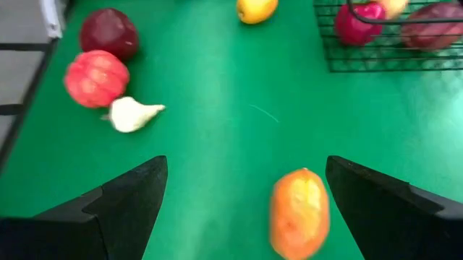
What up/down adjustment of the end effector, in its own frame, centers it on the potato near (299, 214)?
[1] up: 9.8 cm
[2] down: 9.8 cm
[2] down: 9.8 cm
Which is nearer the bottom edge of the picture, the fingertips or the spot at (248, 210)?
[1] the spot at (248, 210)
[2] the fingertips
[1] the spot at (248, 210)
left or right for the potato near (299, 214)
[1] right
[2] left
[1] right
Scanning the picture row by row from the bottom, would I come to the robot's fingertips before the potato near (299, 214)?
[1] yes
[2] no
[2] no
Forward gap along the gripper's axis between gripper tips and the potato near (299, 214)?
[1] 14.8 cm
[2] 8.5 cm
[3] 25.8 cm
[2] 8.5 cm
